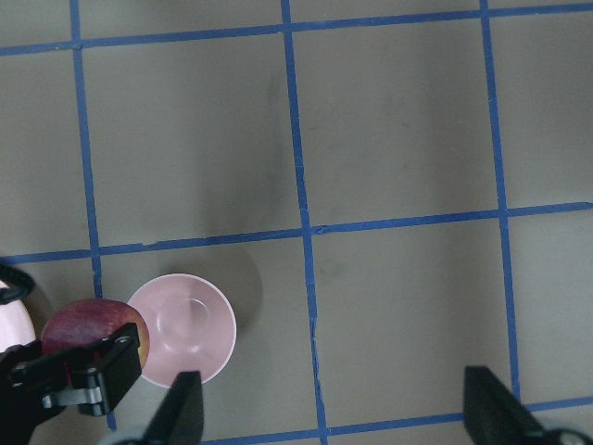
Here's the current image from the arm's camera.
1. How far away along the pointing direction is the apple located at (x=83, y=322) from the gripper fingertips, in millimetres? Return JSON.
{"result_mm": 152}
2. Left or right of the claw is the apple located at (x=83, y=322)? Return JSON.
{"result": "left"}
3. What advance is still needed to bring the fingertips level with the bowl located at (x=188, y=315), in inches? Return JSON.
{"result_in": 13}
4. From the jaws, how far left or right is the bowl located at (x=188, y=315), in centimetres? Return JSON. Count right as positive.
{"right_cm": -14}
